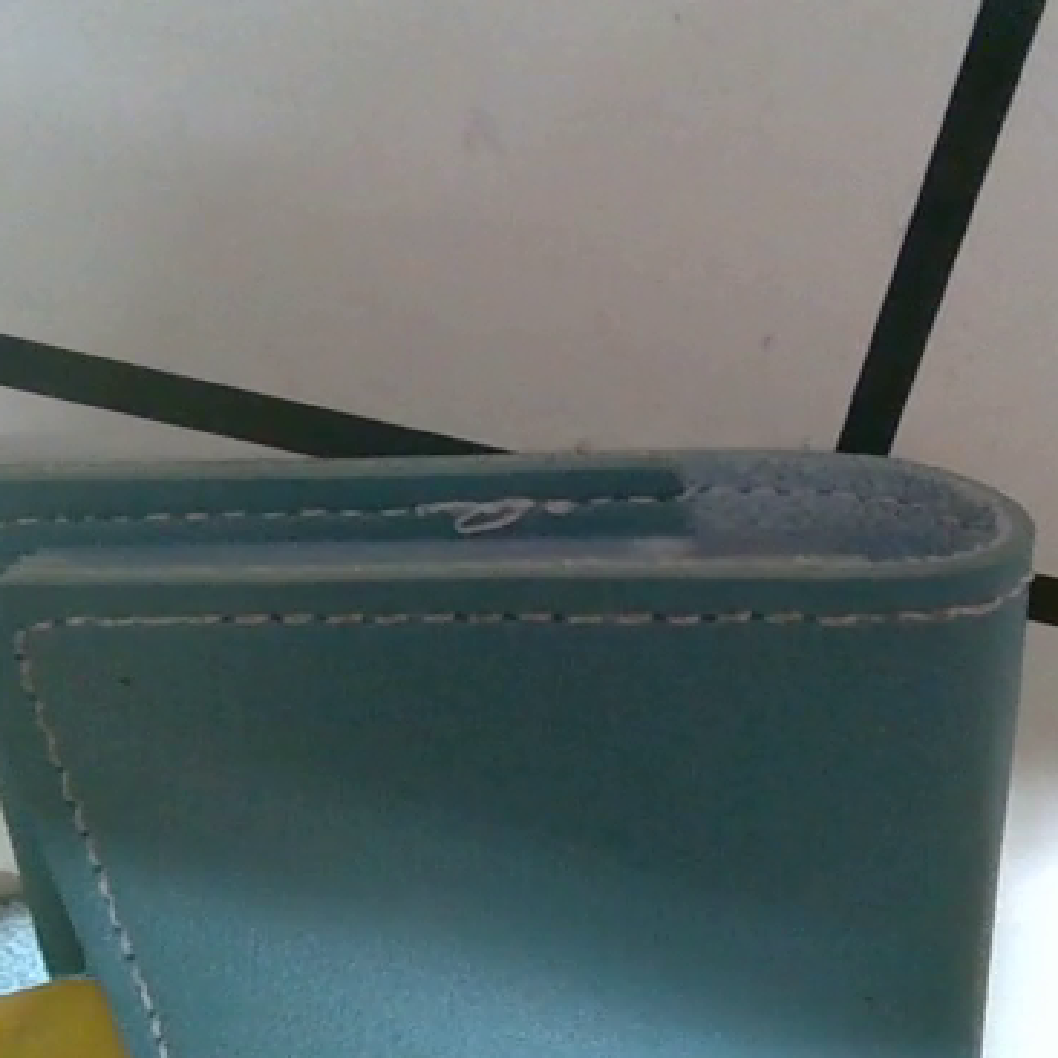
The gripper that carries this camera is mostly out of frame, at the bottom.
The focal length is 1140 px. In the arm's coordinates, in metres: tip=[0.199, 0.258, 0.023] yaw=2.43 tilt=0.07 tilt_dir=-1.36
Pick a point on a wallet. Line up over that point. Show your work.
Wallet: at (508, 828)
Going straight down, the gripper lands at: (644, 1037)
Gap right in the image ≈ -0.008 m
Gap up in the image ≈ 0.025 m
Image right, in the arm's axes = (cos(yaw), sin(yaw)) = (cos(2.43), sin(2.43)) = (-0.757, 0.653)
Image up, in the arm's axes = (-sin(yaw), cos(yaw)) = (-0.653, -0.757)
Move = gap right · image right + gap up · image up = -0.008 · (-0.757, 0.653) + 0.025 · (-0.653, -0.757) = (-0.010, -0.024) m
New position = tip + move = (0.199, 0.258) + (-0.010, -0.024) = (0.189, 0.234) m
Distance to move = √((-0.010)² + (-0.024)²) = 0.026 m
Lined up before the move (within 0.02 m)? 0.026 ≥ 0.02, so no
